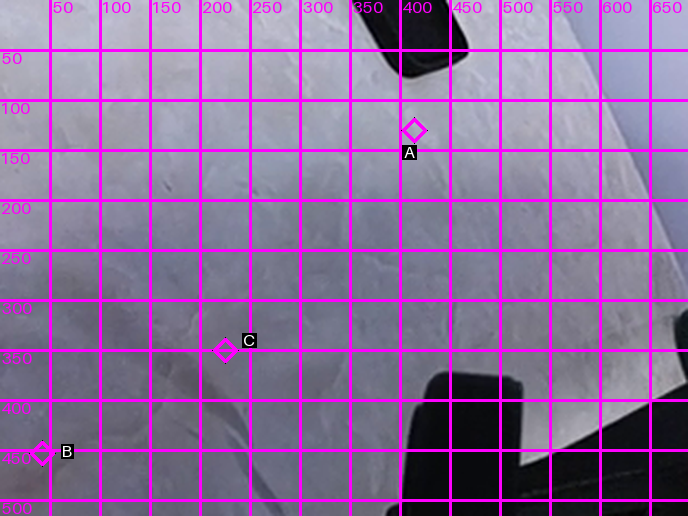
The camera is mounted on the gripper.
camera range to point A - 363mm.
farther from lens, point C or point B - Point C.
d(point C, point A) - 172mm.
